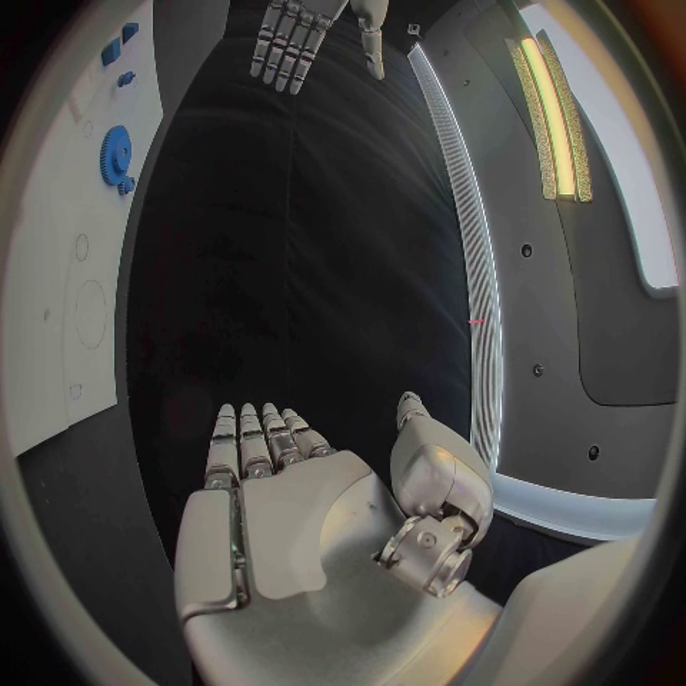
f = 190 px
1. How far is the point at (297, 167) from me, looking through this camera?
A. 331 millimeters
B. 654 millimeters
B
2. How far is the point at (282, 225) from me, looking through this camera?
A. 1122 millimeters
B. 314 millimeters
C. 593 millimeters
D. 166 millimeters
C
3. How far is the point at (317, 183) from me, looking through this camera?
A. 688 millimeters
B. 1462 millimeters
A
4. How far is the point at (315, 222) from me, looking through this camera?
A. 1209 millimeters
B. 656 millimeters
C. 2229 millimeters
B
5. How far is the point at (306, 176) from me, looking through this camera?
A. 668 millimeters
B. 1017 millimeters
A
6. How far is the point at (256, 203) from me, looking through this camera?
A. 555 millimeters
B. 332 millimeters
A
